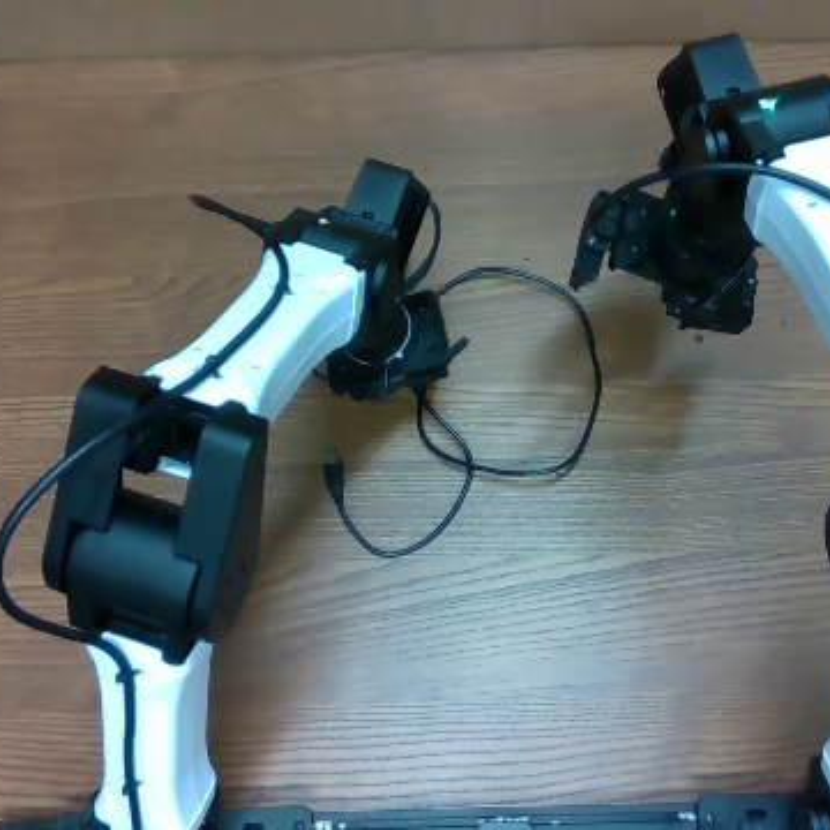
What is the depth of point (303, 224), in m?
0.677
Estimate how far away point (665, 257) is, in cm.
75.2
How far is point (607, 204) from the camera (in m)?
0.795
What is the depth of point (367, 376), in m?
0.847
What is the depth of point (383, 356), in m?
0.812
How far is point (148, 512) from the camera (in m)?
0.532
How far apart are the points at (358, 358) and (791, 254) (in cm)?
35.0
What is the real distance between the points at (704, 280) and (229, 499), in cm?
41.8
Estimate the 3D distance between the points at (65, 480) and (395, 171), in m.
0.350
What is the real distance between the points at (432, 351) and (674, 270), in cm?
20.1
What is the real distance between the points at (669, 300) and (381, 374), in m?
0.232
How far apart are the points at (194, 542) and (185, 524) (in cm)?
1.0
